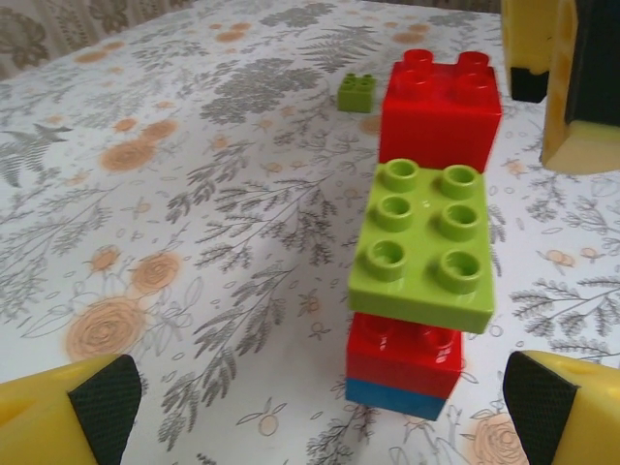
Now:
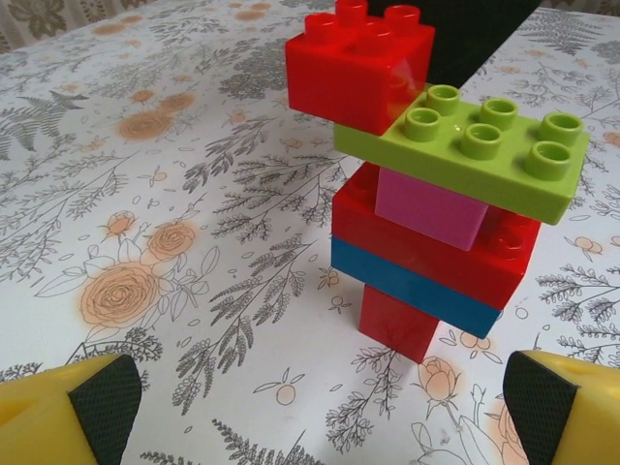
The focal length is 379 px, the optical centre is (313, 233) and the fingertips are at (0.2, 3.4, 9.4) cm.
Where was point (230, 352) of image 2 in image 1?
[213, 384]
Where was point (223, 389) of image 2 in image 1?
[207, 423]
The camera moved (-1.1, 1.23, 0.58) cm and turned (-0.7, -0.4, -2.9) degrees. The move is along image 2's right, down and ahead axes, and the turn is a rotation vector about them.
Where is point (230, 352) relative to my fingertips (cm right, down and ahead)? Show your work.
In image 1: (213, 384)
Lens distortion: small
Corrected for the turn = (213, 384) rotated by (0.7, 0.4, 2.9) degrees = (209, 373)
Disparity in x = 209 - 230 = -21 px
Pixels from centre = 209 - 313 = -104 px
Depth = (focal length · move right - pixels from centre · move ahead) / disparity = (379 · (-1.1) - (-104) · 0.58) / (-21) = (-416.9 - (-60.32)) / (-21) = -356.58 / (-21) = 17.0 cm
Right of the camera = (x - centre x) · depth / focal length = (230 - 313) · 17.0 / 379 = -3.7 cm
Down from the camera = (y - centre y) · depth / focal length = (352 - 233) · 17.0 / 379 = 5.3 cm
Offset = (right, down, depth) - fingertips = (-3.7, 5.3, 17.0) - (0.2, 3.4, 9.4) = (-3.9, 1.9, 7.6) cm
If I closed now, would that point be between the fingertips? no
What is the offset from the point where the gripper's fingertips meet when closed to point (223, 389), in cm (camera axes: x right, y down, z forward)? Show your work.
In image 1: (207, 423)
Lens distortion: small
Corrected for the turn = (207, 423) rotated by (0.7, 0.4, 2.9) degrees = (201, 411)
Disparity in x = 201 - 223 = -22 px
Pixels from centre = 201 - 313 = -112 px
Depth = (focal length · move right - pixels from centre · move ahead) / disparity = (379 · (-1.1) - (-112) · 0.58) / (-22) = (-416.9 - (-64.96)) / (-22) = -351.94 / (-22) = 16.0 cm
Right of the camera = (x - centre x) · depth / focal length = (223 - 313) · 16.0 / 379 = -3.8 cm
Down from the camera = (y - centre y) · depth / focal length = (389 - 233) · 16.0 / 379 = 6.6 cm
Offset = (right, down, depth) - fingertips = (-3.8, 6.6, 16.0) - (0.2, 3.4, 9.4) = (-4.0, 3.2, 6.6) cm
If I closed now, would that point be between the fingertips? no
